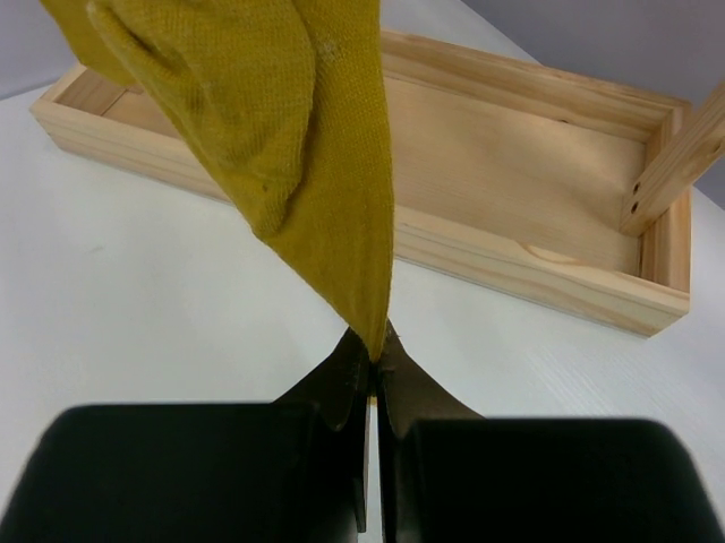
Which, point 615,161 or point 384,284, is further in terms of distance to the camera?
point 615,161

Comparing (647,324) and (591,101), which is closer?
(647,324)

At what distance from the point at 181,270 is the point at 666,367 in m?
0.398

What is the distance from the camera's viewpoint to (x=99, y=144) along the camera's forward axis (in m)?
0.402

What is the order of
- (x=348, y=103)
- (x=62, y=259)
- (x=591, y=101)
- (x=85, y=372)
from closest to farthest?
1. (x=348, y=103)
2. (x=85, y=372)
3. (x=62, y=259)
4. (x=591, y=101)

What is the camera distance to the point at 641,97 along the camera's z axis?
420mm

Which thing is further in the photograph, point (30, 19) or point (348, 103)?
point (30, 19)

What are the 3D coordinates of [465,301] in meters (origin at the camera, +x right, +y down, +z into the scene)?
(0.080, 0.024, 0.365)

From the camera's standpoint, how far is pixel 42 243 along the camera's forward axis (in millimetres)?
383

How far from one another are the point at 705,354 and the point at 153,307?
17.41 inches

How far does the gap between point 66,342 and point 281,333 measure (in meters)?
0.166

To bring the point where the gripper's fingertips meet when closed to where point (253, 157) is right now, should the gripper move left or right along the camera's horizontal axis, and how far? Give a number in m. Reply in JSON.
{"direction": "left", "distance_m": 0.022}

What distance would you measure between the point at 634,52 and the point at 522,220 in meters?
0.251

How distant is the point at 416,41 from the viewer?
45.7 cm

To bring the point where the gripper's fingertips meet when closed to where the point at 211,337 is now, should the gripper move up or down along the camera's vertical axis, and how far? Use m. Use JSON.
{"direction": "down", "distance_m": 0.032}

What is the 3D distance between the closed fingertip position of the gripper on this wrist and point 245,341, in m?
0.220

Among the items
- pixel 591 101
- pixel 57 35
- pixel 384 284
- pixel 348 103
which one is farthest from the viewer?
pixel 57 35

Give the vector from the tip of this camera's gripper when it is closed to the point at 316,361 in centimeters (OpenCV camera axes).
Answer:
(-4.0, 4.9, 18.7)

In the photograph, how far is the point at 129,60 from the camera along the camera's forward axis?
0.257 feet

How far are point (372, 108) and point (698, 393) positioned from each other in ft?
1.244

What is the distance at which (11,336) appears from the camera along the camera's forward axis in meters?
0.340

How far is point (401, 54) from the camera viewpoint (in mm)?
469

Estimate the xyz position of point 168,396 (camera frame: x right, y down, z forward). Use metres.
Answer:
(-0.146, 0.091, 0.321)

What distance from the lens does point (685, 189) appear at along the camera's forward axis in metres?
0.337

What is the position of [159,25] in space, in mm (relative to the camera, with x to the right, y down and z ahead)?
(-36, -42, 74)

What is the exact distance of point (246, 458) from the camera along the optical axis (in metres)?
0.032

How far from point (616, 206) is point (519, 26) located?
0.317 m
